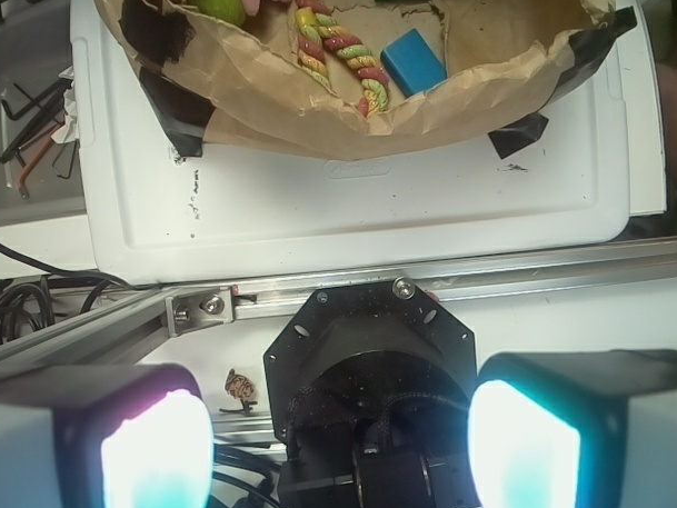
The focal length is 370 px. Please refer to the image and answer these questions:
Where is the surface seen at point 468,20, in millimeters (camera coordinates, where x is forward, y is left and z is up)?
(274, -100, 178)

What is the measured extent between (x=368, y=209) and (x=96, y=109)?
0.755 ft

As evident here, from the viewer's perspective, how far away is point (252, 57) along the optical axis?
0.153m

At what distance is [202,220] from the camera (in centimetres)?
28.0

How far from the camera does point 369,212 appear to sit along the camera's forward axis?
27.7cm

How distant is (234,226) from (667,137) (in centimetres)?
35.9

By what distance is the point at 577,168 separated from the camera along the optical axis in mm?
278

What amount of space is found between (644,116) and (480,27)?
0.496 feet

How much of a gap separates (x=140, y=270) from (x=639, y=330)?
403 millimetres

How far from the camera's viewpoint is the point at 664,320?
11.28 inches

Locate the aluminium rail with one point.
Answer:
[430,287]

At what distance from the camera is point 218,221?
0.281m

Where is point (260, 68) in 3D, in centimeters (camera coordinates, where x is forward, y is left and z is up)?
(15.4, 3.3, 7.9)

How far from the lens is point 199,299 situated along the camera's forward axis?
0.275m

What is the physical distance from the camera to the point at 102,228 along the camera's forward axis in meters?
0.280
